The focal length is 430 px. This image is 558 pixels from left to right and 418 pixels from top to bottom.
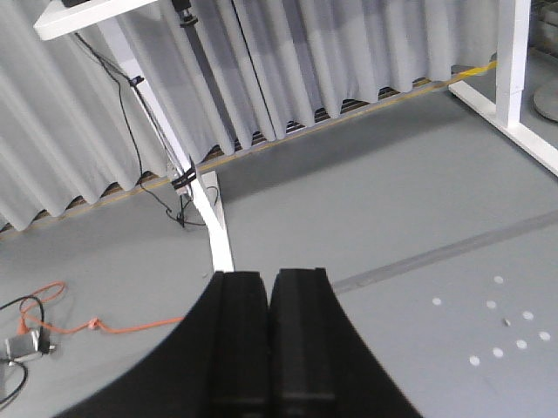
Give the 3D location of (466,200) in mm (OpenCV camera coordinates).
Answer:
(595, 29, 1302)

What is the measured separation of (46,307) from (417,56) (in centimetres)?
167.8

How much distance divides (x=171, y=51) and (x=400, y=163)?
91.6 centimetres

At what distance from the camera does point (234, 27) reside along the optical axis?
150.1 centimetres

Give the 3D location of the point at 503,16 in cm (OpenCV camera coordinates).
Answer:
(68.2, -51.0, 125.6)

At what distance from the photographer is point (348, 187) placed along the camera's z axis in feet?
4.912

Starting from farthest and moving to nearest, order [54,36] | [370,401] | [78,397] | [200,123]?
1. [200,123]
2. [78,397]
3. [54,36]
4. [370,401]

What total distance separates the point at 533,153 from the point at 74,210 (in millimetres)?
1738

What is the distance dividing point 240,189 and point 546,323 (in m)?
1.055

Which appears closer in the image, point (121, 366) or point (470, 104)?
point (121, 366)

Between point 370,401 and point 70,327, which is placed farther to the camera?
point 70,327

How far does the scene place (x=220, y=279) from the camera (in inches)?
5.32

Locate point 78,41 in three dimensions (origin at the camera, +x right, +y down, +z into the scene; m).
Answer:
(-0.647, -0.511, 1.473)

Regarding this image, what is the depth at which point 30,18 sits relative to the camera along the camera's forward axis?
1.419 m

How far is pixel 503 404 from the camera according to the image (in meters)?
0.877

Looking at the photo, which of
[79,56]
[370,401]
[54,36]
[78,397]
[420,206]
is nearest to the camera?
[370,401]

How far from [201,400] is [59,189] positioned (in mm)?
1948

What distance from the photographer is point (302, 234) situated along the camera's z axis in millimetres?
1388

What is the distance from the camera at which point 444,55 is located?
171.5 centimetres

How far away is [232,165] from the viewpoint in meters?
1.805

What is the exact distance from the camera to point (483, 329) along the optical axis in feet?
3.288

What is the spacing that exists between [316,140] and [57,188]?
1101 mm

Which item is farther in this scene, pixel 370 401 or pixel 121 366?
pixel 121 366
